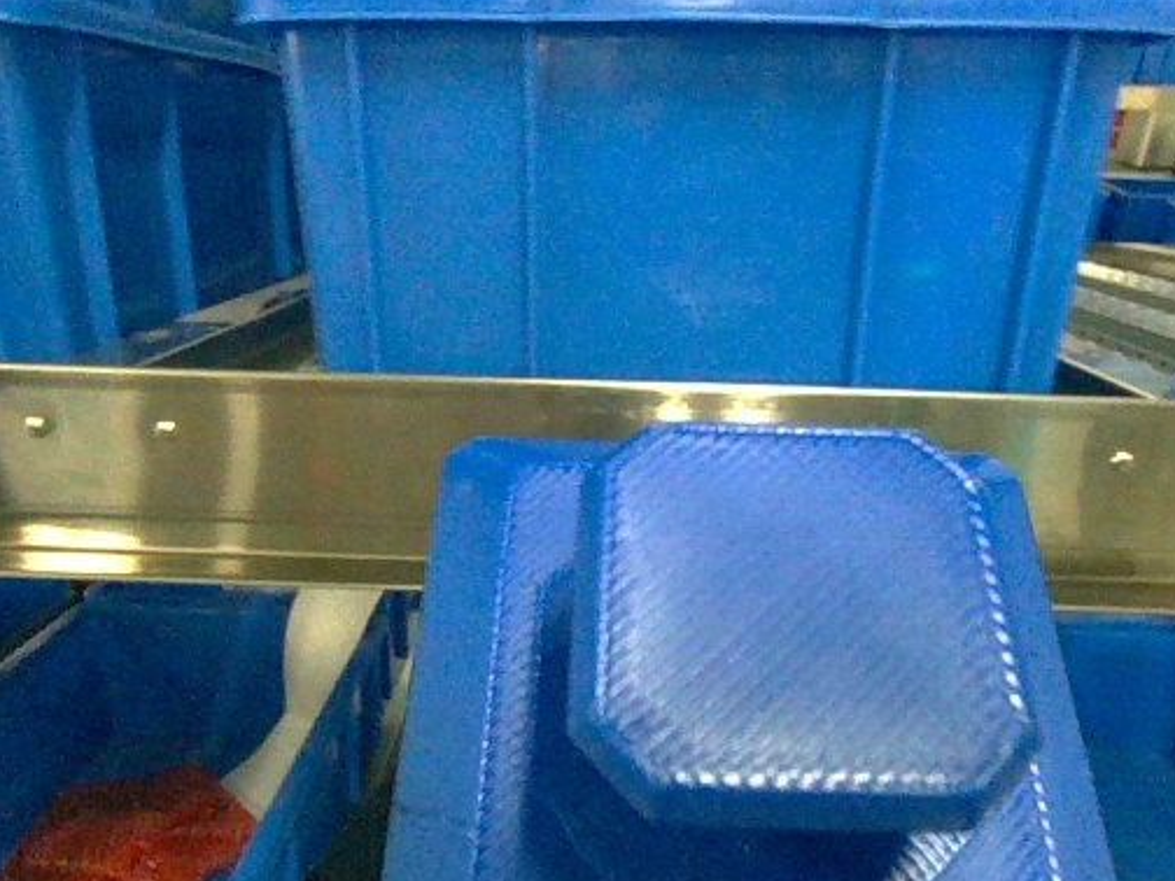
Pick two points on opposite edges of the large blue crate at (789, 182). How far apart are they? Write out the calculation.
True span ≈ 31.2 cm
Endpoints: (299, 170), (1092, 191)
Apparent span = √((1092 − 299)² + (191 − 170)²) = 793 px
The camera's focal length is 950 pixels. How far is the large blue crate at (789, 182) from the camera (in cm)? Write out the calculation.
Depth = focal length × true span / apparent span = 950 × 31.2 / 793 = 37.4 cm
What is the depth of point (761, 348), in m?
0.394
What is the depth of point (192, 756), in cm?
105.4
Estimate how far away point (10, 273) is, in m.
0.398
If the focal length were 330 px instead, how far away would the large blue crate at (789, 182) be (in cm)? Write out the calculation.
Depth = focal length × true span / apparent span = 330 × 31.2 / 793 = 13.0 cm
